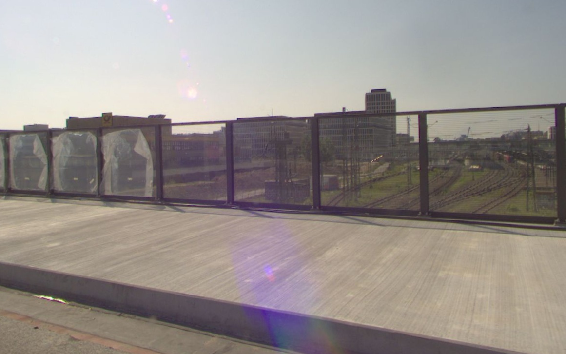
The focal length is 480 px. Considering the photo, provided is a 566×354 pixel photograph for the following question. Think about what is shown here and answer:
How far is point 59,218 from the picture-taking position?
9.00m

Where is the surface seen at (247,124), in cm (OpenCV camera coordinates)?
(-78, -109, 1021)

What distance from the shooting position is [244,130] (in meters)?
10.3

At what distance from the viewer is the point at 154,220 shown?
28.5 feet

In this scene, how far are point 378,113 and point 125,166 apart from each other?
6434 millimetres

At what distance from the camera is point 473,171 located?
860cm

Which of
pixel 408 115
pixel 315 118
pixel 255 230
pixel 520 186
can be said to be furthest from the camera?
pixel 315 118

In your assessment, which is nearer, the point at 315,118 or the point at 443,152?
the point at 443,152

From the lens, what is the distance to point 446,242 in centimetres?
689

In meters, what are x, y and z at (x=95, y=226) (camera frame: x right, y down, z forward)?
(-3.31, 0.84, 8.15)

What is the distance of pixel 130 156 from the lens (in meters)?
11.8

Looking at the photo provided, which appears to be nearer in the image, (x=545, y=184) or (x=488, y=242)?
(x=488, y=242)

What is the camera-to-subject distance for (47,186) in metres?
13.0

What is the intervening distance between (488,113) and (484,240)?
2.44m

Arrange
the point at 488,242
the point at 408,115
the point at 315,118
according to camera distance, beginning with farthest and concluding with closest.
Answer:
the point at 315,118 > the point at 408,115 > the point at 488,242

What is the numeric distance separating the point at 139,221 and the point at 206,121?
2999mm

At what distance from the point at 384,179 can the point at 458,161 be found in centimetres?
125

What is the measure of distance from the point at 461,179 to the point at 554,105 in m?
1.74

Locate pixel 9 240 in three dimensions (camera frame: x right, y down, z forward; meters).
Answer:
(-4.26, 0.96, 7.05)

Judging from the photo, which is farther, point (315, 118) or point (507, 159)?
point (315, 118)

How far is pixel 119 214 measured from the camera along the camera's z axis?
9.40 m

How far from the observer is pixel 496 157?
8.38m

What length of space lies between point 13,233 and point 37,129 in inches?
259
